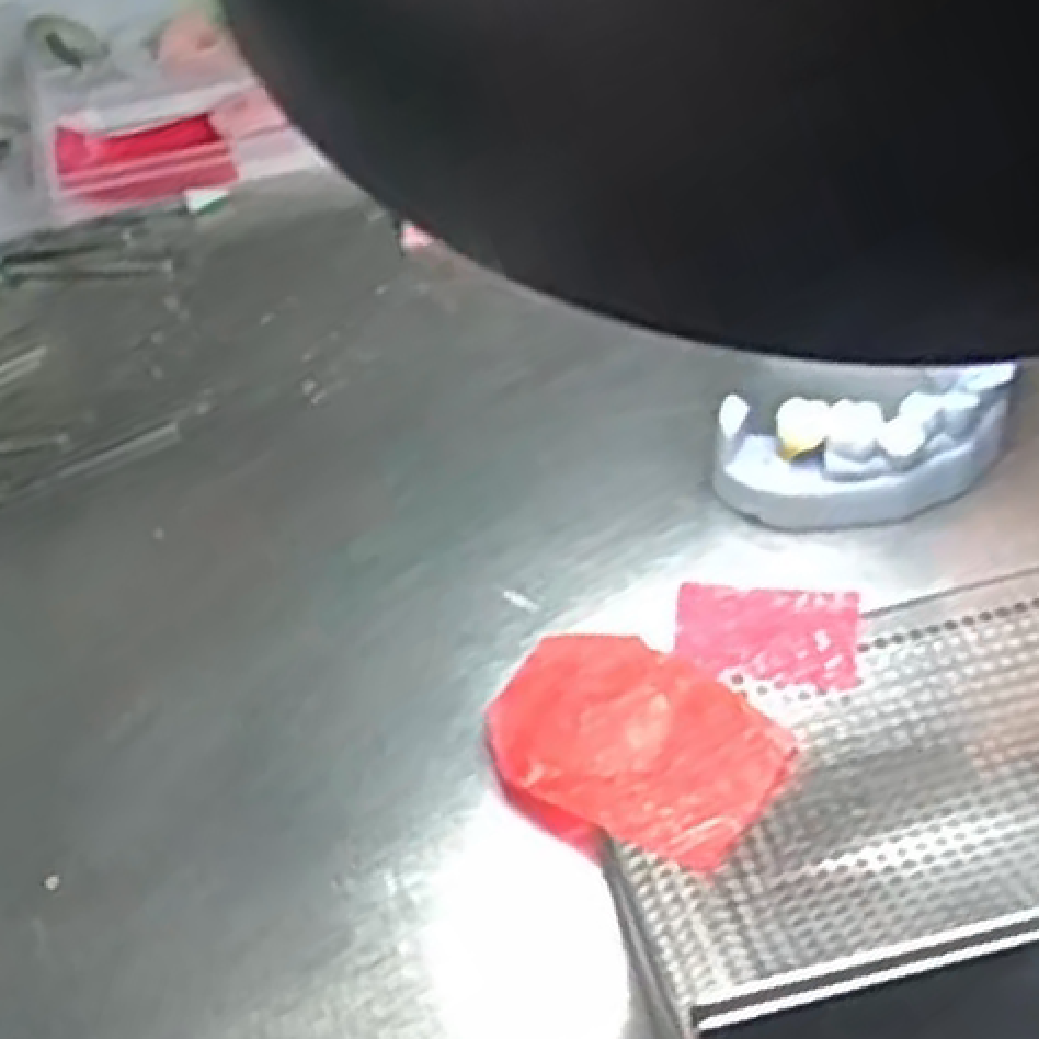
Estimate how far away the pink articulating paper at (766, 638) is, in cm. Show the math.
Edges: (673, 634), (859, 644)
Real size ≈ 3.5 cm
Apparent size = √((859 − 673)² + (644 − 634)²) = 186 px
Focal length ≈ 1640 px
Distance = focal length × real size / apparent size = 1640 × 3.5 / 186 = 30.9 cm
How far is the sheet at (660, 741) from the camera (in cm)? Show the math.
Edges: (508, 678), (757, 824)
Real size ≈ 5.2 cm
Apparent size = √((757 − 508)² + (824 − 678)²) = 289 px
Distance = focal length × real size / apparent size = 1640 × 5.2 / 289 = 29.5 cm
